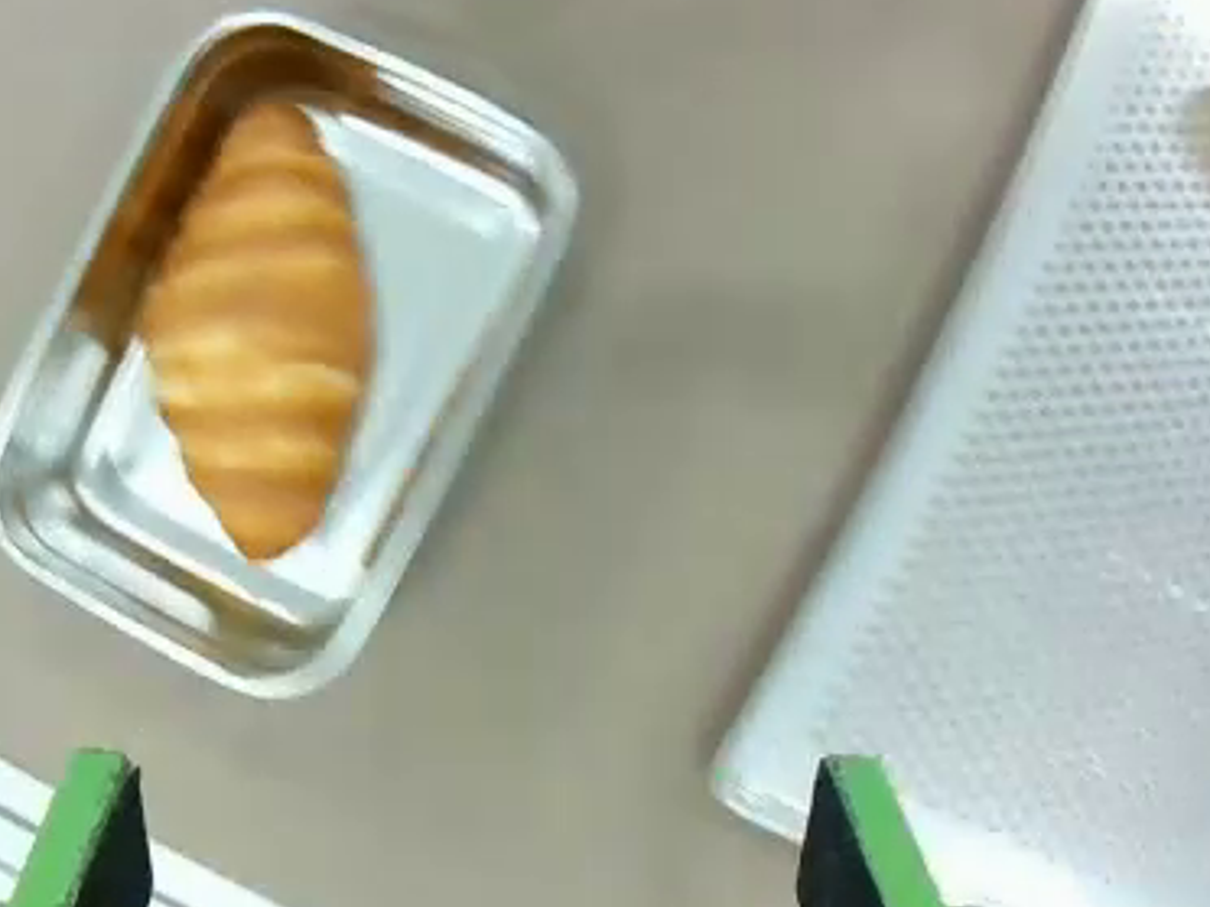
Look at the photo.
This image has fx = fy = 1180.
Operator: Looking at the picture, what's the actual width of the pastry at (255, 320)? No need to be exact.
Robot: 0.07 meters
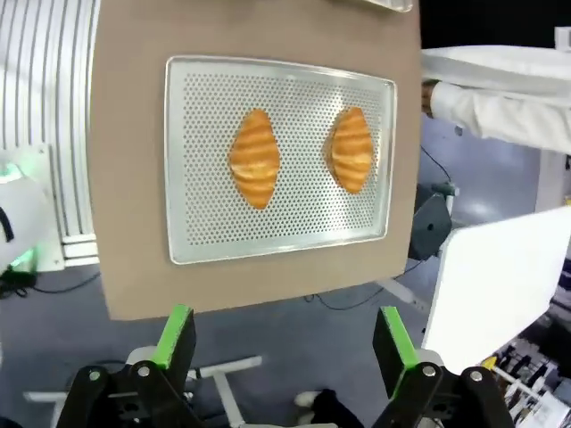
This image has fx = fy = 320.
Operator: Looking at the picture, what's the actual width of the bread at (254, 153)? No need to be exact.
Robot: 0.07 meters
